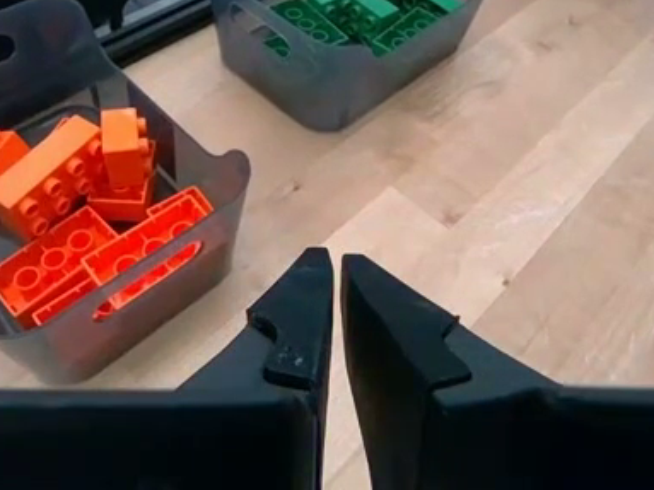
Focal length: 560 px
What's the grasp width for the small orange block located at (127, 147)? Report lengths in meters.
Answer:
0.025 meters wide.
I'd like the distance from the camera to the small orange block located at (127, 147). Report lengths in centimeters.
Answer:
It's roughly 29.6 centimeters from the lens.
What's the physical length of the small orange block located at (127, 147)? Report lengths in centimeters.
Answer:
Roughly 4.4 centimeters at its longest.
